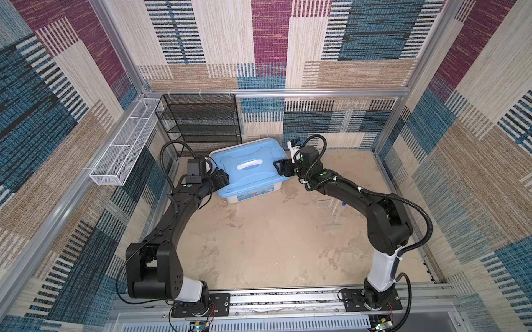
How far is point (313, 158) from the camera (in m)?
0.72
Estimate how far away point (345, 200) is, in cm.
62.2
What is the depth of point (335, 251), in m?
0.86
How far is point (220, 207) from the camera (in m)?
1.00
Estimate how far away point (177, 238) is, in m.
0.50
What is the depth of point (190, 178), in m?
0.66
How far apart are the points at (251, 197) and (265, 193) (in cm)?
7.2
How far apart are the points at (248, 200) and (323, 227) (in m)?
0.37
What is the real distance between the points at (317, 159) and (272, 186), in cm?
34.2
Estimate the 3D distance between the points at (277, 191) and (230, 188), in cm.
27.9
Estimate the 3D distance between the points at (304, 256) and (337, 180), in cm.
38.1
